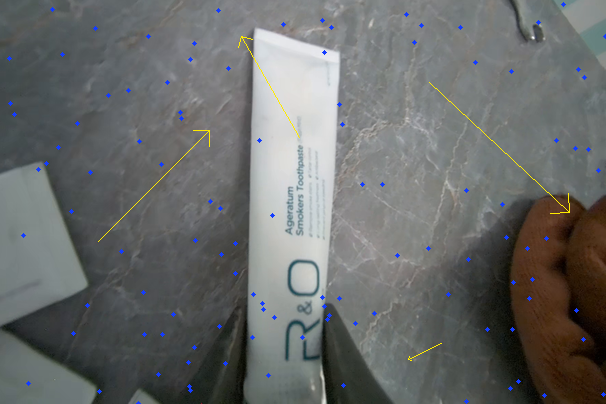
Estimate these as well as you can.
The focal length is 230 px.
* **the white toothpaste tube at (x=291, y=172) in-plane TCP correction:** 0.2 inches right, then 2.1 inches up
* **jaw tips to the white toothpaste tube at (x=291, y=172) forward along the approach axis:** 0.9 inches
